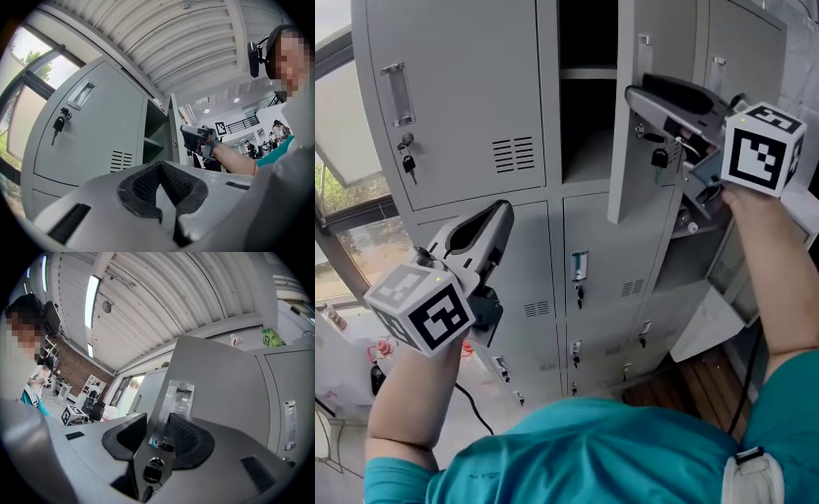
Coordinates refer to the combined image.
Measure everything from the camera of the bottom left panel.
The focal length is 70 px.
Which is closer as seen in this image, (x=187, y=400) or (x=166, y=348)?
(x=187, y=400)

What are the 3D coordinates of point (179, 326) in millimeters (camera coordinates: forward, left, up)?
(1086, -353, 865)

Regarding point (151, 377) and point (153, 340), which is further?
point (153, 340)

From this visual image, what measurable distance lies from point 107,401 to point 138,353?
2.909 m

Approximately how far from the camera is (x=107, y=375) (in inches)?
157.39

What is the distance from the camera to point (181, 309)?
84.2 centimetres

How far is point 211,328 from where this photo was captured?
2.547ft

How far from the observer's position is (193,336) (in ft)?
3.186

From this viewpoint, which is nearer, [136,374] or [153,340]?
[153,340]

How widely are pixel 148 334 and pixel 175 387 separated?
164.0 centimetres

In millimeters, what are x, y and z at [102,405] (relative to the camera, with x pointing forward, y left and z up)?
(2246, 2061, -1028)

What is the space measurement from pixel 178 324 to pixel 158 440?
142.0cm

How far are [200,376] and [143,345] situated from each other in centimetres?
189.2

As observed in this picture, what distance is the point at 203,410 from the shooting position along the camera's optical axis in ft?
0.337

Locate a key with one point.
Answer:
[153, 473]

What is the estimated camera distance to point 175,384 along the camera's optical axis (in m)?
0.118

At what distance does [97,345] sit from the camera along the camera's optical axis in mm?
2368

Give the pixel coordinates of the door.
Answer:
(217, 379)

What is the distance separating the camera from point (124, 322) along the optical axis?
1.297 m
